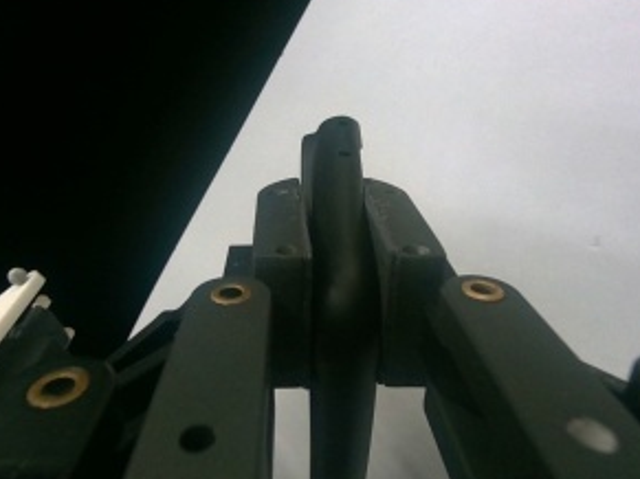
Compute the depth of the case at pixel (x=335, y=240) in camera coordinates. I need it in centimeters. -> About 9 cm.
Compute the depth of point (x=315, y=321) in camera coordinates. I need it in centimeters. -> About 9 cm.
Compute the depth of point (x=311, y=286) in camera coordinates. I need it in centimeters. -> About 8 cm.
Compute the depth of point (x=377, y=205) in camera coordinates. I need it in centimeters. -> About 10 cm.
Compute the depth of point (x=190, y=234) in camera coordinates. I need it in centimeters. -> About 51 cm.
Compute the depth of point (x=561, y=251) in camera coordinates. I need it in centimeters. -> About 22 cm.
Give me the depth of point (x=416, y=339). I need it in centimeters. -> About 8 cm.
